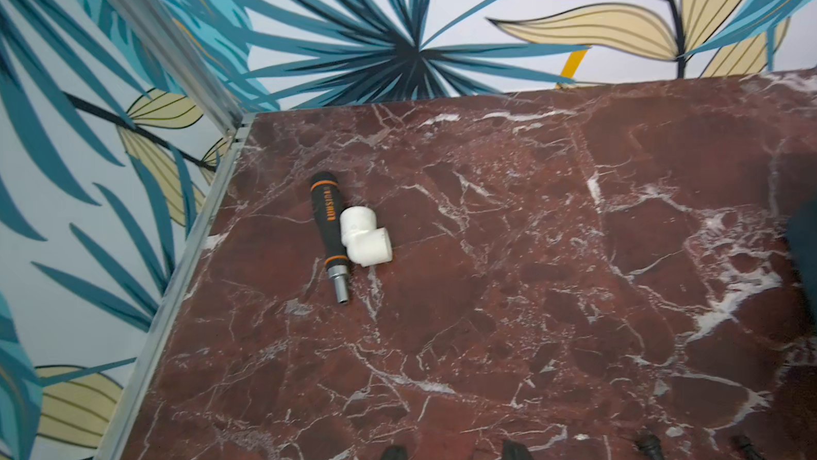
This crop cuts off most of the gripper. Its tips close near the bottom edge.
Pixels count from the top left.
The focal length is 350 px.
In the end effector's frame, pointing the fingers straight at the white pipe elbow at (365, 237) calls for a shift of 8.9 cm left and 5.4 cm down.
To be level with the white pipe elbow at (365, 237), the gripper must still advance 26.7 cm.
